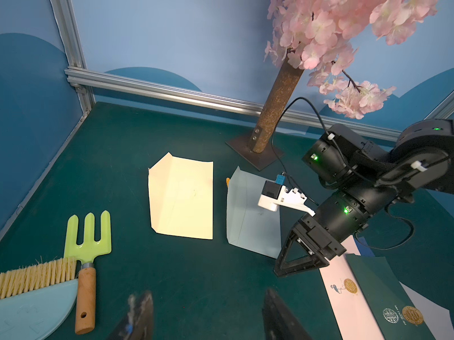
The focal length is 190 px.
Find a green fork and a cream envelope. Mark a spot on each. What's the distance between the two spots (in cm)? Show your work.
Green fork: pixel (88, 235), depth ≈ 33.4 cm
Cream envelope: pixel (181, 200), depth ≈ 41.7 cm
Gap across the image ≈ 15.9 cm
Depth gap = 41.7 - 33.4 = 8.3 cm
Distance = √(gap across the image² + depth gap²) = √(15.9² + 8.3²) = 17.9 cm
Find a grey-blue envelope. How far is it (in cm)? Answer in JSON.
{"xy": [252, 218], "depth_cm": 42.3}
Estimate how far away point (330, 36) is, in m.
0.317
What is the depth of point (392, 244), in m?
0.454
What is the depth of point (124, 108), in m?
0.592
